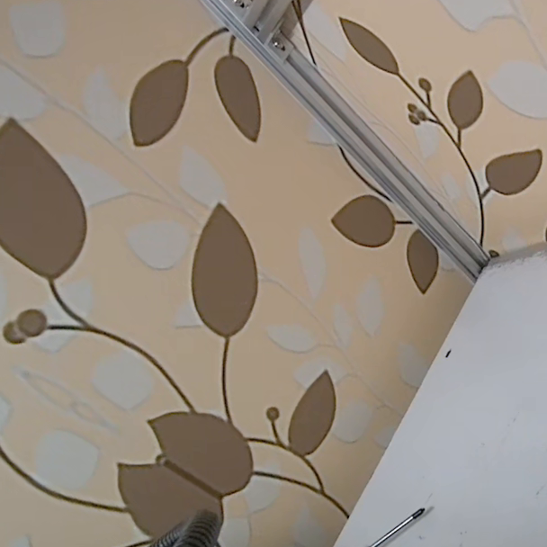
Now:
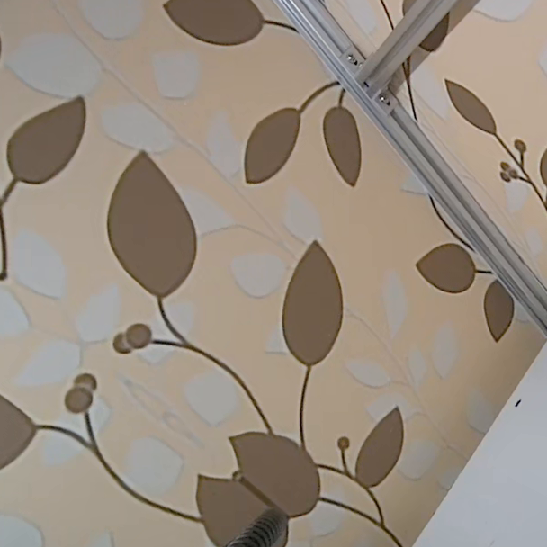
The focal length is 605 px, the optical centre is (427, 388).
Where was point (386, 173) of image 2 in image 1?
[289, 124]
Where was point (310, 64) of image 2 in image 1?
[192, 9]
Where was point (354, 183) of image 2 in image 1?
[255, 137]
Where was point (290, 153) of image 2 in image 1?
[180, 110]
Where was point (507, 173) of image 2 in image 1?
[416, 115]
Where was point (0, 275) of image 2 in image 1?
out of view
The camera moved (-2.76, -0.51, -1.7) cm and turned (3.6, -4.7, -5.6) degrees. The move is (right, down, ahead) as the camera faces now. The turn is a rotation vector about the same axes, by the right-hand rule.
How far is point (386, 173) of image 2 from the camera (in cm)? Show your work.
In image 1: (289, 124)
Lens distortion: small, but non-square pixels can throw off triangulation
Depth by eye ≈ 85.6 cm
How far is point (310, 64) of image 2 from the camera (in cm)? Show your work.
In image 1: (192, 9)
Lens distortion: small, but non-square pixels can throw off triangulation
Depth by eye ≈ 80.7 cm
